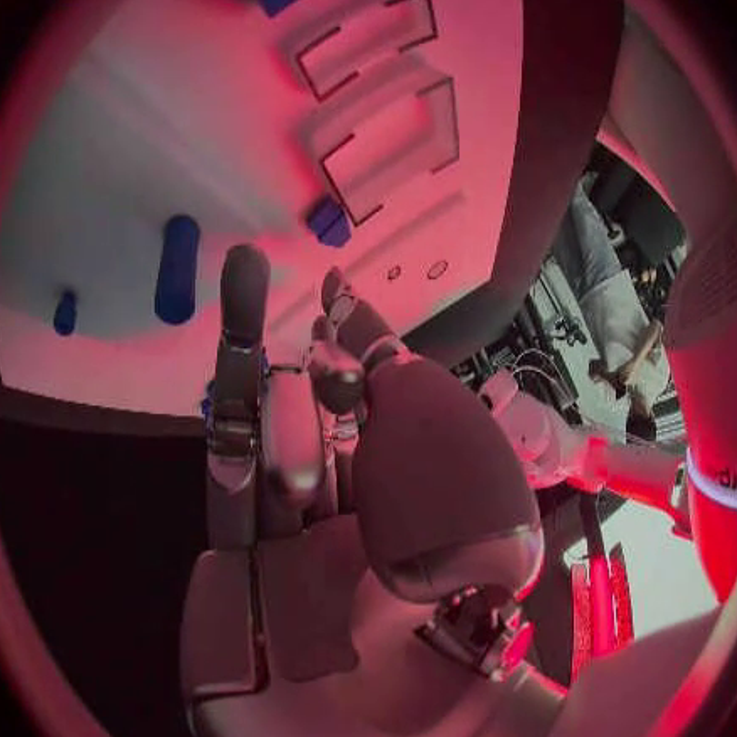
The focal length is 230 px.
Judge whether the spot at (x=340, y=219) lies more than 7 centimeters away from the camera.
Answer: Yes.
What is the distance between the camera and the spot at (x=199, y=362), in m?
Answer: Roughly 0.161 meters from the viewpoint.
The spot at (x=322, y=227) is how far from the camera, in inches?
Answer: Roughly 4.7 inches from the viewpoint.
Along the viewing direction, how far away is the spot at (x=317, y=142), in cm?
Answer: Roughly 8.4 centimeters from the viewpoint.
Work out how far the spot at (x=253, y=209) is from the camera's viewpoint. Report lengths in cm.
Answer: It's roughly 9.6 centimeters from the lens.
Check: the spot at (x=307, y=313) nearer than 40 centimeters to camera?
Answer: Yes.
